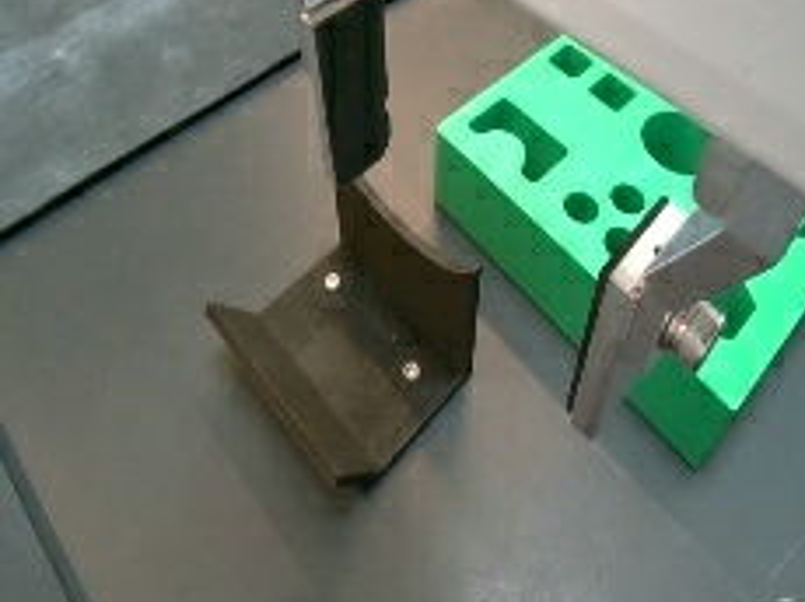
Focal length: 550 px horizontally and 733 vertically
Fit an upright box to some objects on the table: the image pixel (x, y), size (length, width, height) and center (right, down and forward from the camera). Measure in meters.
1. black plastic bracket: [376, 337]; [0.118, 0.104, 0.060]; [-0.036, 0.023, 0.322] m

